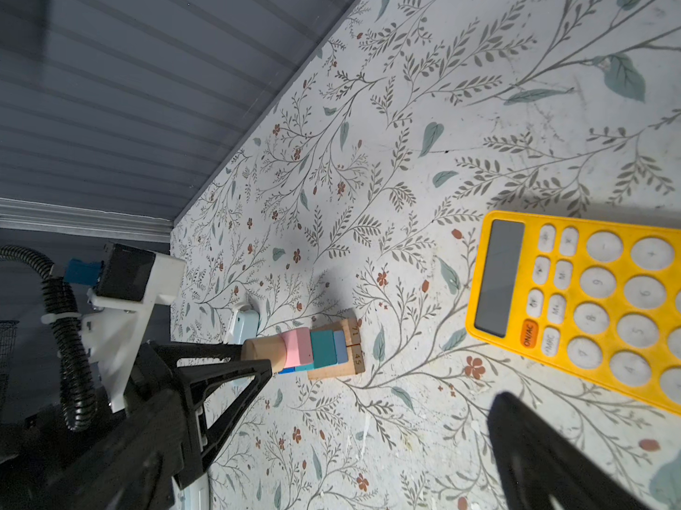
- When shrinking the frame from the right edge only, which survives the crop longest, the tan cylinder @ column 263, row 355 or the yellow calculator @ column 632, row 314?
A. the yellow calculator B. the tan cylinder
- B.
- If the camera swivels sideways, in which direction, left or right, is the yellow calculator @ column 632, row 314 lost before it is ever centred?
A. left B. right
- A.
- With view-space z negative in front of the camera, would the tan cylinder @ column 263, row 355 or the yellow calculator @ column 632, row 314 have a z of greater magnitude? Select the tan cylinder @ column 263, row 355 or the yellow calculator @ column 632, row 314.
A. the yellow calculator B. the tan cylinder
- B.
